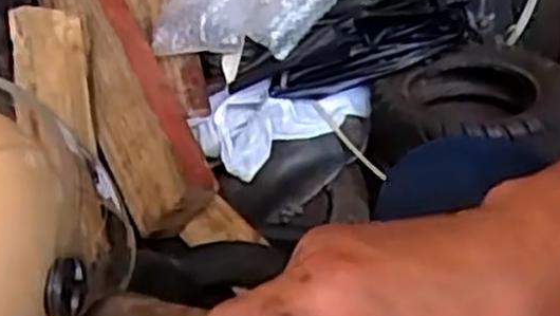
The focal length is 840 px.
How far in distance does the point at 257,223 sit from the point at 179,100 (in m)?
0.188

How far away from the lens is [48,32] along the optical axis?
3.321 feet

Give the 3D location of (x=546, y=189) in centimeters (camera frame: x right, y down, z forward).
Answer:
(11.0, 1.3, 34.2)

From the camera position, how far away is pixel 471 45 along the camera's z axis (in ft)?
3.765

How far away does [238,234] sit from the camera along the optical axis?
3.436ft

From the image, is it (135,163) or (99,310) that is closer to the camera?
(99,310)

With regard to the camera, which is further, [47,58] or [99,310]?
[47,58]

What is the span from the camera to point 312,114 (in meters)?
1.076

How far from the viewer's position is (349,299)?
31.0 centimetres

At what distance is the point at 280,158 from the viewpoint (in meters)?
1.064

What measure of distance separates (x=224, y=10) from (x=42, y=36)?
224mm

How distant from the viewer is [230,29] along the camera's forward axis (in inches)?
42.09

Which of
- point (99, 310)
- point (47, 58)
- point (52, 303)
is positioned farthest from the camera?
point (47, 58)

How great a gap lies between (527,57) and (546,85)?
0.086 meters

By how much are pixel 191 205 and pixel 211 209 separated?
0.183 feet

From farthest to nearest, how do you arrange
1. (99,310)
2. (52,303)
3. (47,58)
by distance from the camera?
(47,58), (99,310), (52,303)

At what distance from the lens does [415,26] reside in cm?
108.1

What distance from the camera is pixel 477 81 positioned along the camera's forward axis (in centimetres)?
117.0

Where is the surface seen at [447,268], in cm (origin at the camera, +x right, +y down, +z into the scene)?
(6.1, 4.0, 30.9)

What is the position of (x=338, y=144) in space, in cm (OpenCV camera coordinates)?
(7.6, -1.9, 108.3)

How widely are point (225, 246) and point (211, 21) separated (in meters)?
0.286

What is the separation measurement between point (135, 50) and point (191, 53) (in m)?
0.078
